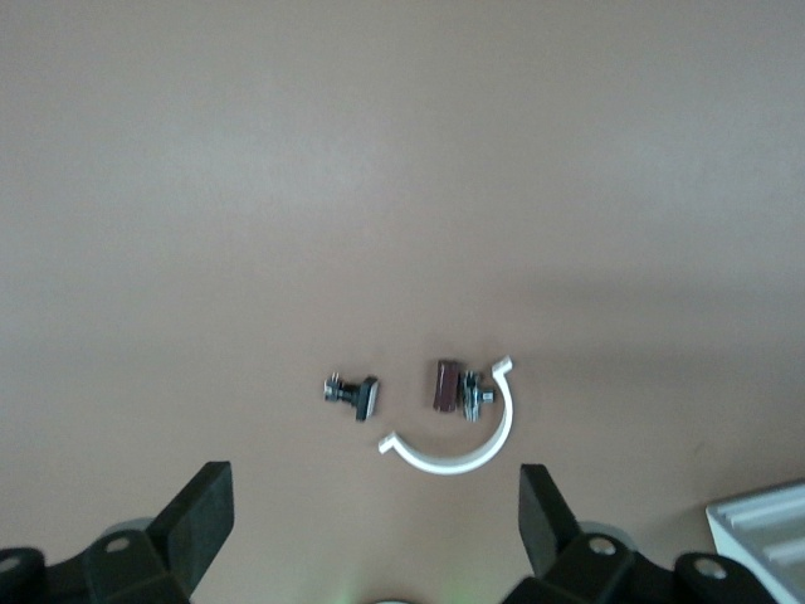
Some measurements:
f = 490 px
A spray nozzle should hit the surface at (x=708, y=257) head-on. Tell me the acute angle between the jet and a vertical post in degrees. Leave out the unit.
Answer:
0
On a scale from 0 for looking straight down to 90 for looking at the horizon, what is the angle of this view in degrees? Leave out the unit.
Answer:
10
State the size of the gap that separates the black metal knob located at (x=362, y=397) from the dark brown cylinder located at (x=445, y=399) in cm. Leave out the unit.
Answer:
6.9
